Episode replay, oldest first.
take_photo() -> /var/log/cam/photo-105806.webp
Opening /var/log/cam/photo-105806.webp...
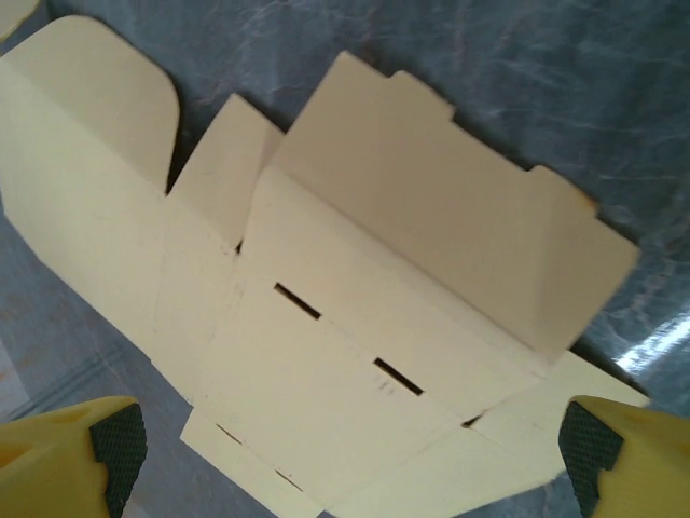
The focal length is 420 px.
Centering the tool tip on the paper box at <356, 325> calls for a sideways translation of 0.2 centimeters to the right.
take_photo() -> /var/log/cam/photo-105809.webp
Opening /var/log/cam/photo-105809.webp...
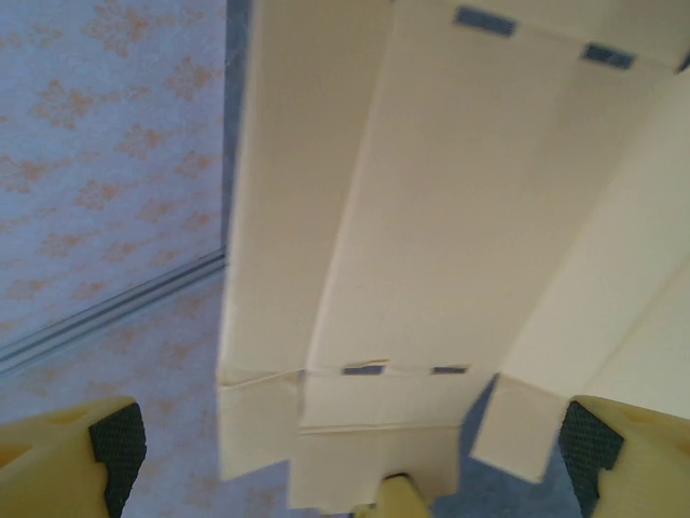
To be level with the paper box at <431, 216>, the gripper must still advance 7.2 centimeters.
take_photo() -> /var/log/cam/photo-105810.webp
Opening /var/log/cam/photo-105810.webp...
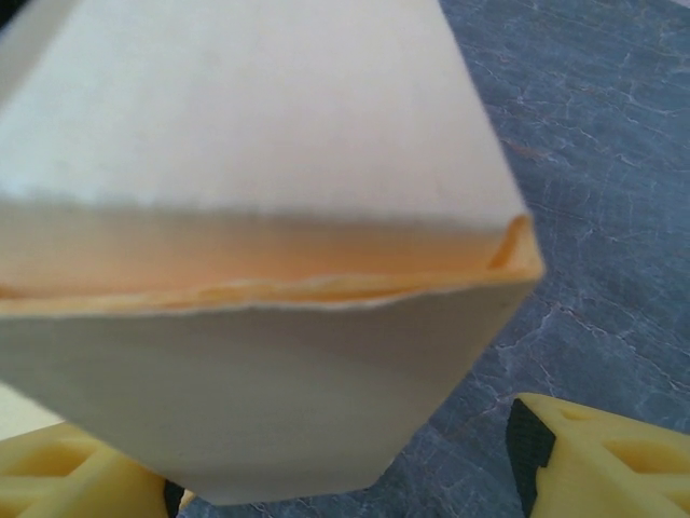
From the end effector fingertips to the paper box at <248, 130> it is 6.9 centimeters.
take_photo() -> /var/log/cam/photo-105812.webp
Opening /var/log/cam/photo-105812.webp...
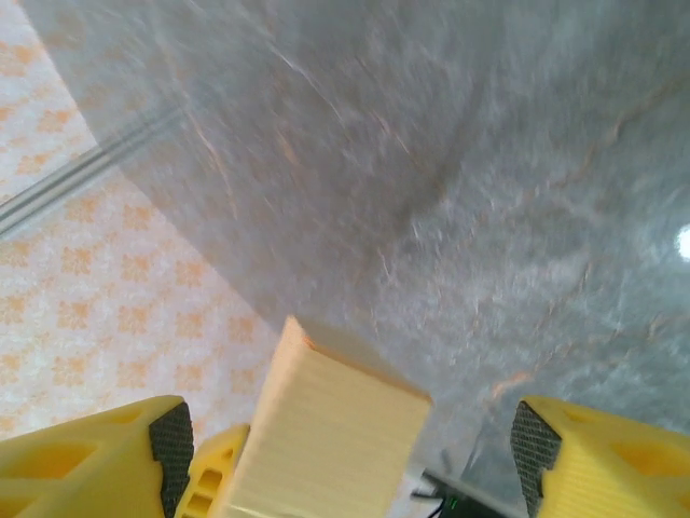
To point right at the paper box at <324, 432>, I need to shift 0.7 centimeters to the left and 1.9 centimeters down.
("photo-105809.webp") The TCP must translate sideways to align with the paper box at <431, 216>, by 2.9 centimeters to the right.
